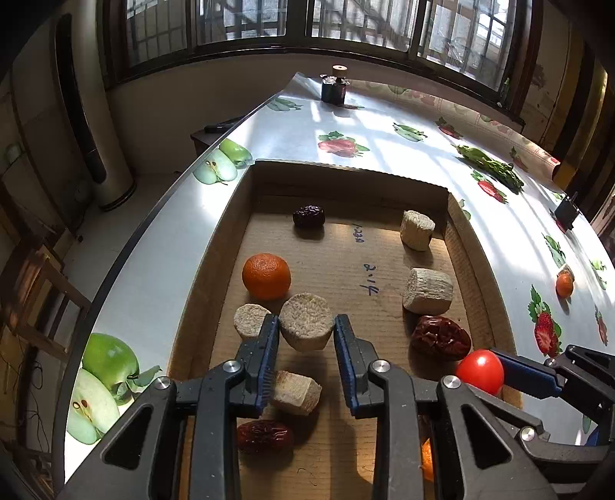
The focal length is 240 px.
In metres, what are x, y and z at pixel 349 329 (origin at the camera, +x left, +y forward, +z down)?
(-0.020, 0.104, 0.032)

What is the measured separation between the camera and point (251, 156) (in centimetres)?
27.1

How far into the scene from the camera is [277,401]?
0.331 feet

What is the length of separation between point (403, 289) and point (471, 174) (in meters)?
0.309

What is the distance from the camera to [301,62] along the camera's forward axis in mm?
858

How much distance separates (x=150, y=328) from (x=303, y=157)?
0.257 metres

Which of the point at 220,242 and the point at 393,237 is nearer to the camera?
the point at 220,242

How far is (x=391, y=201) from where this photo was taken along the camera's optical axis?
21.8 cm

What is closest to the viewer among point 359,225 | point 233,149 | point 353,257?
point 353,257

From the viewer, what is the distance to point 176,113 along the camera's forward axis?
3.597ft

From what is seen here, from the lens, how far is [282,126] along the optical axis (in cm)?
34.1

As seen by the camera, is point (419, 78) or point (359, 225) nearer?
point (359, 225)

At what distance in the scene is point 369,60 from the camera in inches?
31.83

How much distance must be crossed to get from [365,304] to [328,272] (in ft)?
0.120

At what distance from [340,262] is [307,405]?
11.0cm

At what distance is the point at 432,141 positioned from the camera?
0.382 metres

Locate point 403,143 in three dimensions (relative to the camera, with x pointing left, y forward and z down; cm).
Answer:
(-16.8, 34.9, -20.0)
